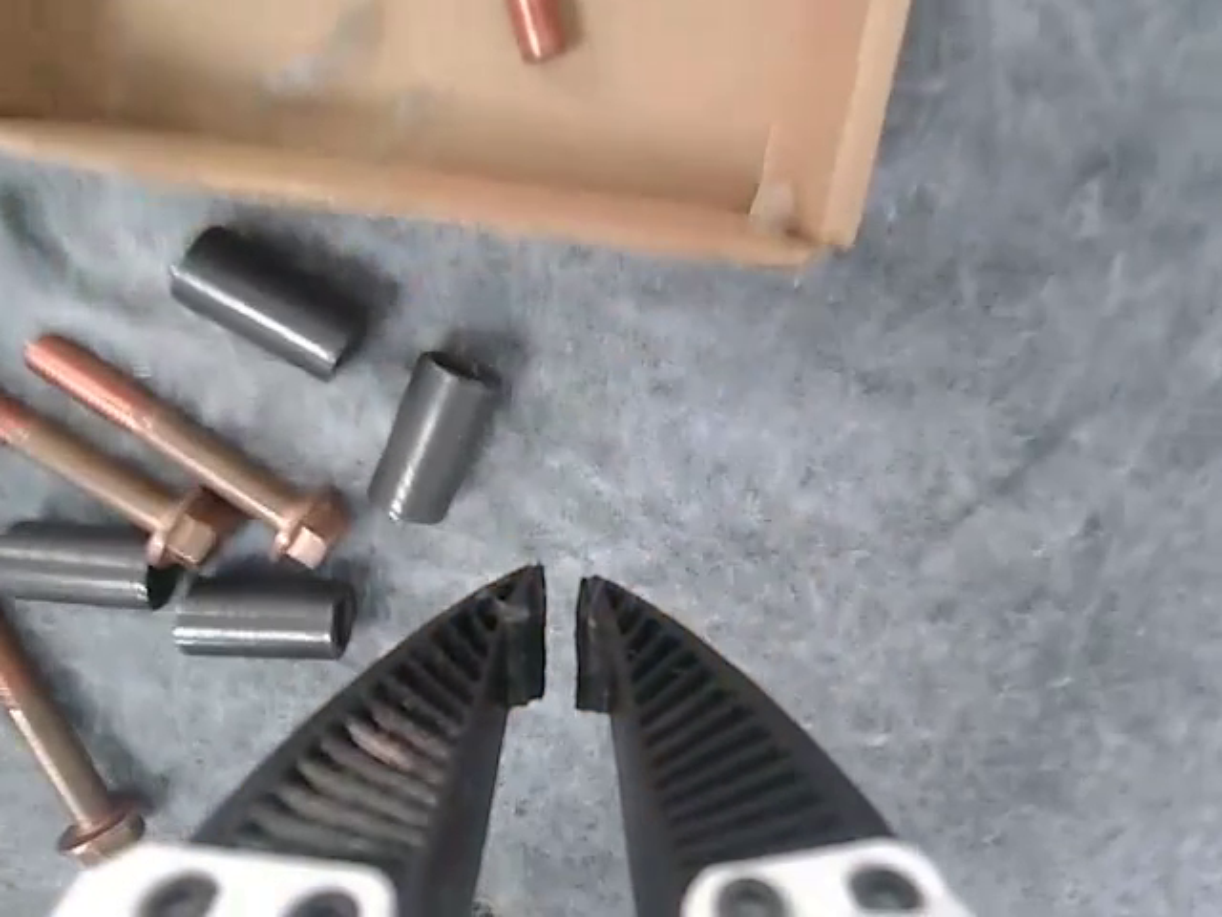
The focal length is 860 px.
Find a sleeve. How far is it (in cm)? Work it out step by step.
Pixel: (430, 434)
Opposite edges: (404, 521), (466, 359)
Size in pixels = sqrt((466 - 404)**2 + (521 - 359)**2) = 173 px
Actual size ~ 3.6 cm
Distance = focal length * actual size / size in pixels = 860 * 3.6 / 173 = 17.9 cm
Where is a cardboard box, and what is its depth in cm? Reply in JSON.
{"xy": [442, 186], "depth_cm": 15.8}
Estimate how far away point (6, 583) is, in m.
0.186
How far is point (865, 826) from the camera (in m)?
0.081
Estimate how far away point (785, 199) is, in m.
0.154
